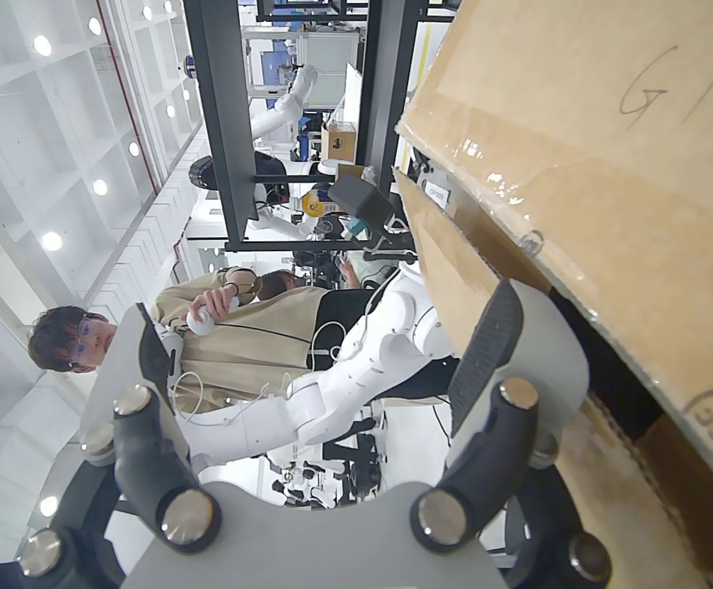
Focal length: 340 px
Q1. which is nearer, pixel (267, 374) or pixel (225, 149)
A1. pixel (225, 149)

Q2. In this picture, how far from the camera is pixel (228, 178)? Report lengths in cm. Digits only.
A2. 63.9

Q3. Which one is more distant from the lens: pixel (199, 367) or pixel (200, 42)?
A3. pixel (199, 367)

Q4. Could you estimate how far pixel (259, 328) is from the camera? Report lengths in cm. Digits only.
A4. 88.0

